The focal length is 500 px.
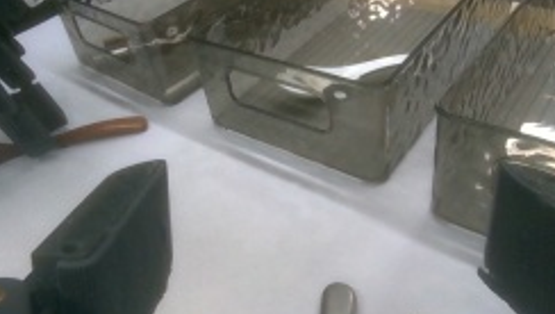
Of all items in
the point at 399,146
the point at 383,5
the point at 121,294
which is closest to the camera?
the point at 121,294

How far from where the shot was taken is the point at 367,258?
10.86 inches

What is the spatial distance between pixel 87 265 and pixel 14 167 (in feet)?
1.20

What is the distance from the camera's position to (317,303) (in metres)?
0.26

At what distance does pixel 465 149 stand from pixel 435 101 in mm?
102

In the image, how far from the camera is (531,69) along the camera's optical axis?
0.38 m

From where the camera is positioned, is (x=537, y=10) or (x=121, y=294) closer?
(x=121, y=294)

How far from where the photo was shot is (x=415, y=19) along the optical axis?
0.47 m

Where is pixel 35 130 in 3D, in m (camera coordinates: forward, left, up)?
(0.370, 0.180, 0.020)

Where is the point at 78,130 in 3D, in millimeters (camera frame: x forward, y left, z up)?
(395, 158, 21)

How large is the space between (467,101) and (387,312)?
0.13 meters

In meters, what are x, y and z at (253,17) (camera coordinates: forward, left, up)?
(0.397, 0.019, 0.112)

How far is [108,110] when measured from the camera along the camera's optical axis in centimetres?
42.9

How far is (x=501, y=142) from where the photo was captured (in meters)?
0.23

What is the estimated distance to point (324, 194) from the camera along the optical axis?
318 mm

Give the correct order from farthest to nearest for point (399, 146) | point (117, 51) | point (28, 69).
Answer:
point (117, 51) > point (28, 69) > point (399, 146)

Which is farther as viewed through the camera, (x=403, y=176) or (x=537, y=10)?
(x=537, y=10)

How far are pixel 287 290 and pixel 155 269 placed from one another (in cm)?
18.7

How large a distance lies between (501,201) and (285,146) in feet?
0.85

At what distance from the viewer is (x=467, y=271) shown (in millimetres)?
260

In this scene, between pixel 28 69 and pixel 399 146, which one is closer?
pixel 399 146

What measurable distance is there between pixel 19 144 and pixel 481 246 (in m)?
0.33

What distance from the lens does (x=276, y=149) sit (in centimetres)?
35.7
